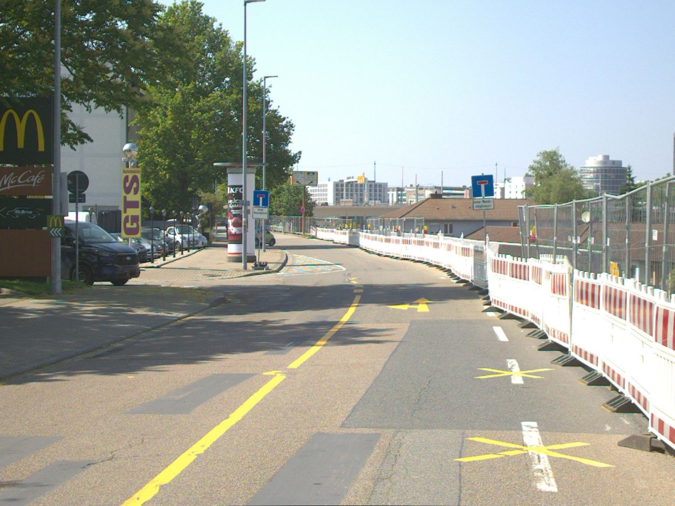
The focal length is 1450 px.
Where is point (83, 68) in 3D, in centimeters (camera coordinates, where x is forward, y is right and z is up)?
(3655, -642, 463)

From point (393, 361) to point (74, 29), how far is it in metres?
17.8

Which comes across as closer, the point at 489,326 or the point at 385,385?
the point at 385,385

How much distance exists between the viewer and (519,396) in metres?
13.3

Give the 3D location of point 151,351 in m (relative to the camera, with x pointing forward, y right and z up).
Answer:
(19.45, -2.51, -1.32)

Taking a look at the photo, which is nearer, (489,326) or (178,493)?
(178,493)

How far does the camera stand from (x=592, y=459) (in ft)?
32.0

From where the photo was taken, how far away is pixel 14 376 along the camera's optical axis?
15.5 m

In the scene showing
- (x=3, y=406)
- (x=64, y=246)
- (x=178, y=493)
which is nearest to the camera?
(x=178, y=493)

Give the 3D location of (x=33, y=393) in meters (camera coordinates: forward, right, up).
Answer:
(14.17, -2.98, -1.37)

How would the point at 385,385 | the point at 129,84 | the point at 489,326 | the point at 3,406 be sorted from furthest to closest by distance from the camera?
the point at 129,84 > the point at 489,326 > the point at 385,385 > the point at 3,406

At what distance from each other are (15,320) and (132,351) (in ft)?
16.8

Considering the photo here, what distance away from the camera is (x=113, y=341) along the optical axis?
20461 mm

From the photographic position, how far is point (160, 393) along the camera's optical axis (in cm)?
1392

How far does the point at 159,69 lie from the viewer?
116ft

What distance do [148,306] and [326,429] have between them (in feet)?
59.3

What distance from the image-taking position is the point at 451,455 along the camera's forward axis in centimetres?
989

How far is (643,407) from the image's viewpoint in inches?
475

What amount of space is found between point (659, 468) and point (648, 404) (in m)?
2.06

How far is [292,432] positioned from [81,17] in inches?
945

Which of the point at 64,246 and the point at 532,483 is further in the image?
the point at 64,246

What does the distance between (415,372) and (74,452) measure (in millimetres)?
6012

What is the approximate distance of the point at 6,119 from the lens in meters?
37.4
